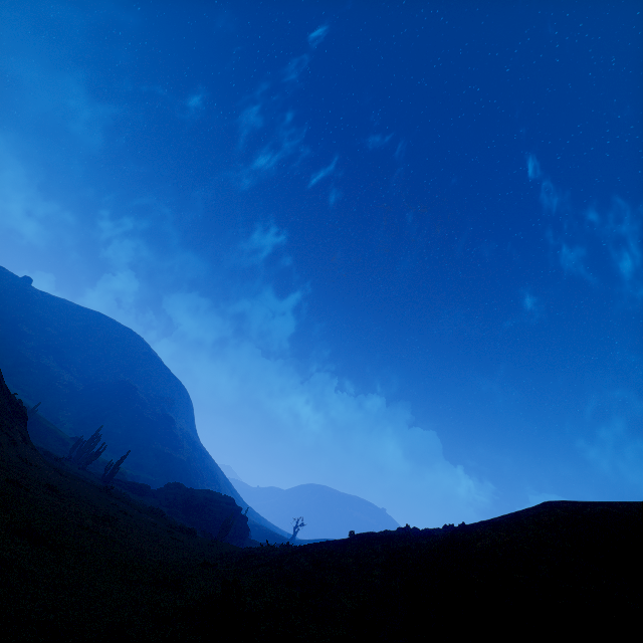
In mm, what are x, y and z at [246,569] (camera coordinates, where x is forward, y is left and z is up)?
(9102, 2119, -7011)

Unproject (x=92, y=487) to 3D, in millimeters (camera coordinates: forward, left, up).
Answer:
(22781, 16196, -11782)

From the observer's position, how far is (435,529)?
35.3 feet

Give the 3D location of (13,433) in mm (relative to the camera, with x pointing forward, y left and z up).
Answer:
(17453, 16717, -6081)

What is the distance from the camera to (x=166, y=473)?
74.1 m

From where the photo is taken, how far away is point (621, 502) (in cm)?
336

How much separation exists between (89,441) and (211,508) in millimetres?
19594

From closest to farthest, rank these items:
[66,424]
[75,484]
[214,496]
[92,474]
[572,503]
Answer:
1. [572,503]
2. [75,484]
3. [92,474]
4. [214,496]
5. [66,424]

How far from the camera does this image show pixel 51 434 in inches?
2144

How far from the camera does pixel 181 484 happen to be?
49625mm

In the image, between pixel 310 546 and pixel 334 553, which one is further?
pixel 310 546

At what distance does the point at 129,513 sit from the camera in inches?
688

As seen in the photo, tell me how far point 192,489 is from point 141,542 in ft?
144

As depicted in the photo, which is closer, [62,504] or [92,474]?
[62,504]

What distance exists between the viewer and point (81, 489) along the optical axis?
17.8 metres

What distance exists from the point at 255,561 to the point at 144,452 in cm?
7701

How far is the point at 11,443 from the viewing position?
16.0 m

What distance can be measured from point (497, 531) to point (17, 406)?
29009 mm

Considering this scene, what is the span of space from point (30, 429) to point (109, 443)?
77.9 ft

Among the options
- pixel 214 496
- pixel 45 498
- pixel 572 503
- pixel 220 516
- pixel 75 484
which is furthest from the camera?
pixel 214 496

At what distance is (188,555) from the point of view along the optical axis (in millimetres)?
13180

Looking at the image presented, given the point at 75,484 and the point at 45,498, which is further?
the point at 75,484

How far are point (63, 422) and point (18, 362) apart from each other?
1961 centimetres
